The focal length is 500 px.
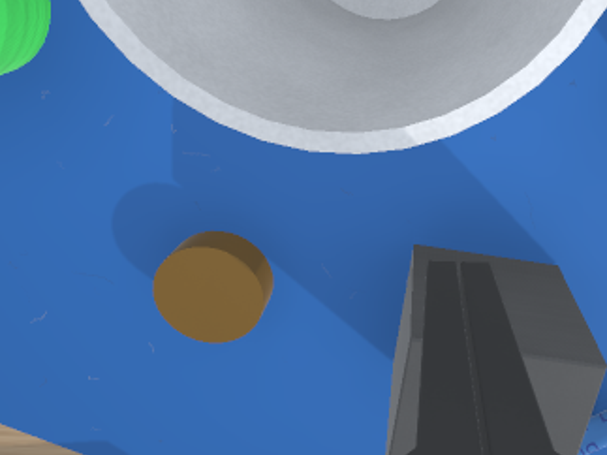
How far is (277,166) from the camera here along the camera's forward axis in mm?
157

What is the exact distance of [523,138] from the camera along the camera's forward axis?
136 millimetres

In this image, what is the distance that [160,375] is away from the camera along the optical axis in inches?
7.99

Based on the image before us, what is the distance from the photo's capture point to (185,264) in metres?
0.166

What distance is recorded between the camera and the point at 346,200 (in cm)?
15.7

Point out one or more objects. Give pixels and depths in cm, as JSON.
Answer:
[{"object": "cap", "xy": [213, 286], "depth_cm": 16.8}]

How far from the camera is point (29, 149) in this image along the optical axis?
173 mm
